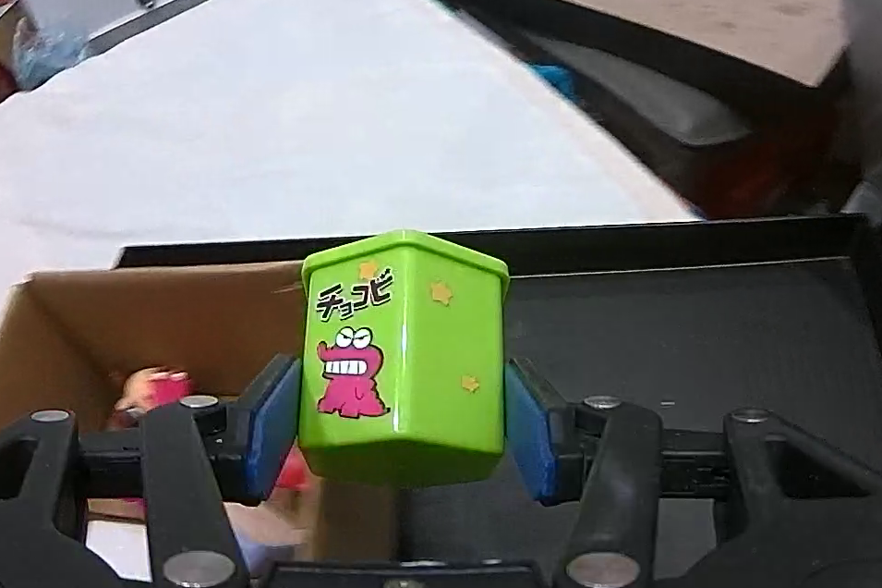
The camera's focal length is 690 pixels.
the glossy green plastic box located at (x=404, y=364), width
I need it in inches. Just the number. 1.6
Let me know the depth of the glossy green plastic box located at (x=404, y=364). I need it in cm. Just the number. 12.0
